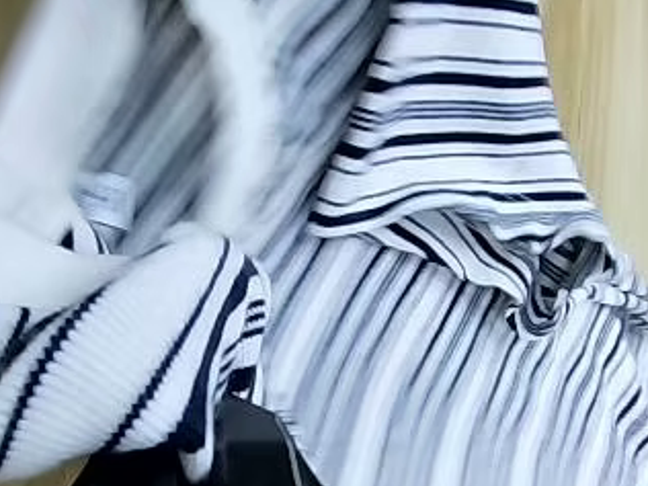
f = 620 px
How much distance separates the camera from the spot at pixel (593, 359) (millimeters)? 267 millimeters
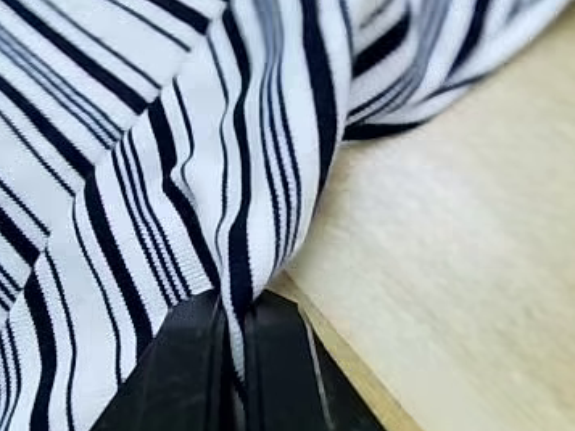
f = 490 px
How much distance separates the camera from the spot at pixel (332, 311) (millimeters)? 88 millimeters
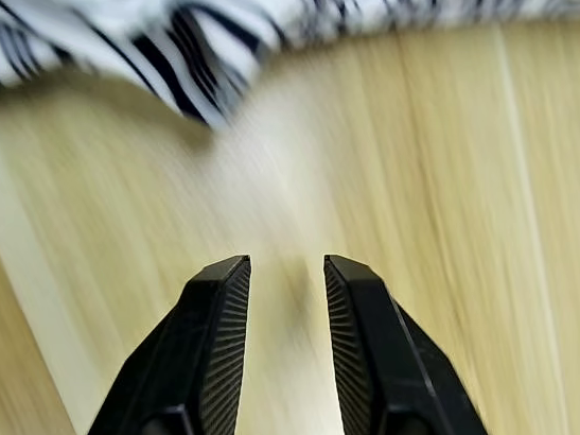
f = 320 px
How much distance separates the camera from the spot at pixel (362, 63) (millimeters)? 110 millimeters
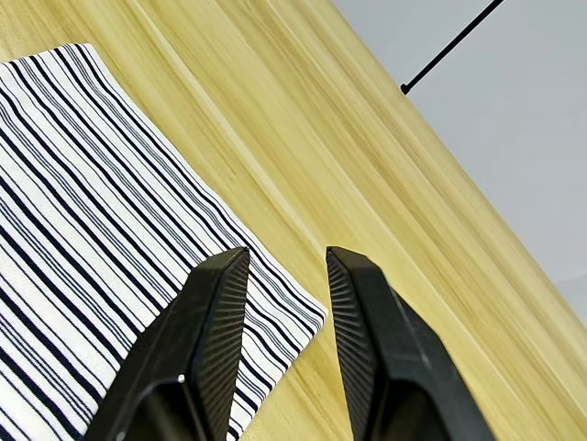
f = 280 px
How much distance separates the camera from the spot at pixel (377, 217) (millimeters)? 364 millimeters
